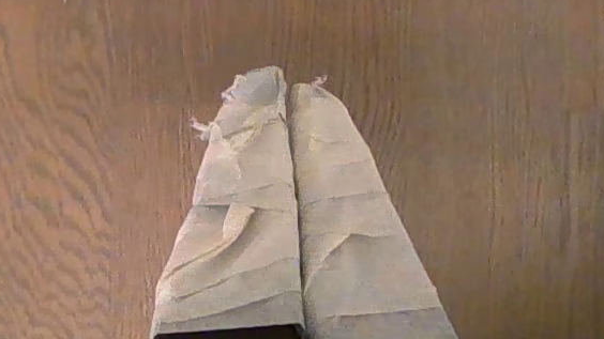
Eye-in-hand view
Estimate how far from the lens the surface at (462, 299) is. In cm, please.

64.8 cm

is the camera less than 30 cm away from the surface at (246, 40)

no

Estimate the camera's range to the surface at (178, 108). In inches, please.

24.8 in

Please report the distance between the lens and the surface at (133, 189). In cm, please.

62.7 cm

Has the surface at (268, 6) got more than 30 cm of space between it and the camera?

yes

